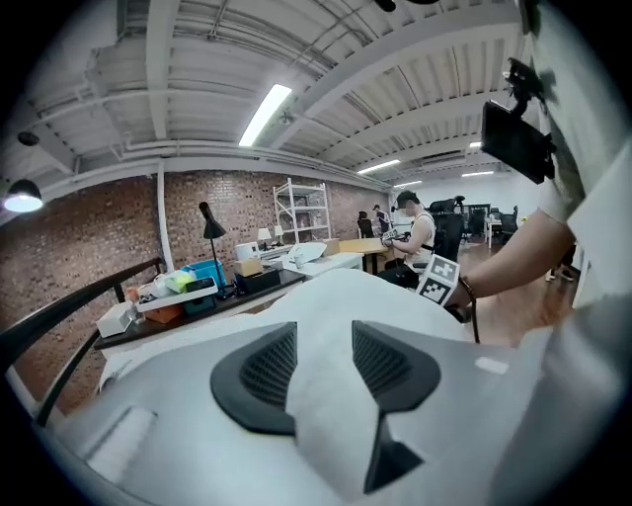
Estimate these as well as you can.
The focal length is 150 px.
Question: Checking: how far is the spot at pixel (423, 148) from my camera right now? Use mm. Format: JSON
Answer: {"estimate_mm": 3080}

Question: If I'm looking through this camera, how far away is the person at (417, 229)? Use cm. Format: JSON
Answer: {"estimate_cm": 116.6}

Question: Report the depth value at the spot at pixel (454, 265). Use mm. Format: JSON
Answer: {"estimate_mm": 250}

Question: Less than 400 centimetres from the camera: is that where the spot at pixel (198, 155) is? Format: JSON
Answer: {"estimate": true}

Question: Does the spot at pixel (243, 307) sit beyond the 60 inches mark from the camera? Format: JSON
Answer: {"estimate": false}

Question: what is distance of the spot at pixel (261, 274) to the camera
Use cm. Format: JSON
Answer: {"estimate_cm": 79.2}

